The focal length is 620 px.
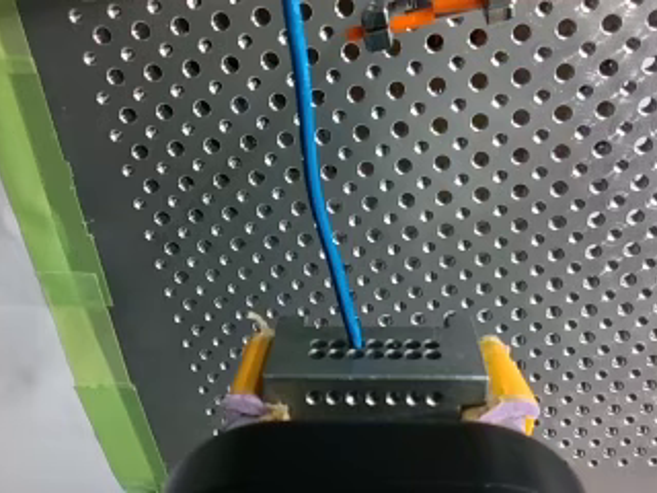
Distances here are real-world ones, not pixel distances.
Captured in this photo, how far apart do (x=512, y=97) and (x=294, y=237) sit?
5.49 inches

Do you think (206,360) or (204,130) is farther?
(206,360)

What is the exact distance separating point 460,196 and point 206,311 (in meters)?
0.173

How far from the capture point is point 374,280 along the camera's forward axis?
362 mm

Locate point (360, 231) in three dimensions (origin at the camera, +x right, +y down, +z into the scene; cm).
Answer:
(1.8, -0.9, 34.7)

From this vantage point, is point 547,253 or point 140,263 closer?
point 547,253

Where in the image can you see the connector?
(372, 356)

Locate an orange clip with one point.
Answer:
(423, 13)

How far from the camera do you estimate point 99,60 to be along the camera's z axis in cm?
31.9

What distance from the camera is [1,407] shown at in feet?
1.521

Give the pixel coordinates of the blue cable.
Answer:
(311, 175)

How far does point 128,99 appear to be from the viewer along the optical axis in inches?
12.89

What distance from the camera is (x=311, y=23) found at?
0.296m

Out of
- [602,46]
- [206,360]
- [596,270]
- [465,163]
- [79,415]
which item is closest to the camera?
[602,46]

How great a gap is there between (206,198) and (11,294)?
0.504 feet

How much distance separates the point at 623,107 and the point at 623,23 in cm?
3.9

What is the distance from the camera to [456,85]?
300 mm

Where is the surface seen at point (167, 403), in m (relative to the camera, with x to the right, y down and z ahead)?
(-0.111, 0.109, 0.435)

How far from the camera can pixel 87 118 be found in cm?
33.5

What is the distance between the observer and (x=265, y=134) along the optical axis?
1.071 feet
